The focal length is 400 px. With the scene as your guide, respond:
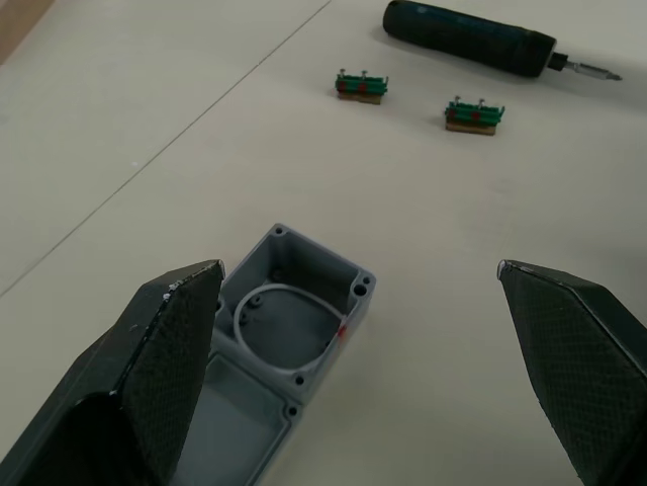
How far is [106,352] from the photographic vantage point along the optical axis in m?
0.060

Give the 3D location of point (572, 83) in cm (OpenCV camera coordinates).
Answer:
(25.0, -15.7, 39.7)

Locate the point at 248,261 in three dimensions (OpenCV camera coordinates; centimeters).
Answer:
(-4.6, 1.3, 24.4)

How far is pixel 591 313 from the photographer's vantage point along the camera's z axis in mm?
67

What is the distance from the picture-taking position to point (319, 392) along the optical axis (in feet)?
0.753

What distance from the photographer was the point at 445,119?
0.365 metres

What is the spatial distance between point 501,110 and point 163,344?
14.19 inches

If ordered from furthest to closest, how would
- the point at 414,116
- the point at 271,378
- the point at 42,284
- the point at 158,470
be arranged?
the point at 414,116, the point at 42,284, the point at 271,378, the point at 158,470

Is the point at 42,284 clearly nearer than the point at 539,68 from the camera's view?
Yes

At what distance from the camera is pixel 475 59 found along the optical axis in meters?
0.405

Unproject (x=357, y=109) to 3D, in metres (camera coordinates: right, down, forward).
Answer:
(0.032, -0.120, 0.371)

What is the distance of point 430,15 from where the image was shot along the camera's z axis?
39.9cm

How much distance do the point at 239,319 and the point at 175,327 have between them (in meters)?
0.185

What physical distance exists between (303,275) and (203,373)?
0.187m

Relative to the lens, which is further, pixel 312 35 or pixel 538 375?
pixel 312 35

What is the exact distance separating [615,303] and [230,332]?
0.210 meters

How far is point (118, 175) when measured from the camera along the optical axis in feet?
1.093

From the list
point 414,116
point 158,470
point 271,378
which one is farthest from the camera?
point 414,116

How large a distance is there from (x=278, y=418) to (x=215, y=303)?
15.1 centimetres

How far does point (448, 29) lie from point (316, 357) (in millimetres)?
345

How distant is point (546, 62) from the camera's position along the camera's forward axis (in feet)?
1.234

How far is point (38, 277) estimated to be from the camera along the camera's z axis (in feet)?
0.922

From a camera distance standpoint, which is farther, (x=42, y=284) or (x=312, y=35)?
(x=312, y=35)
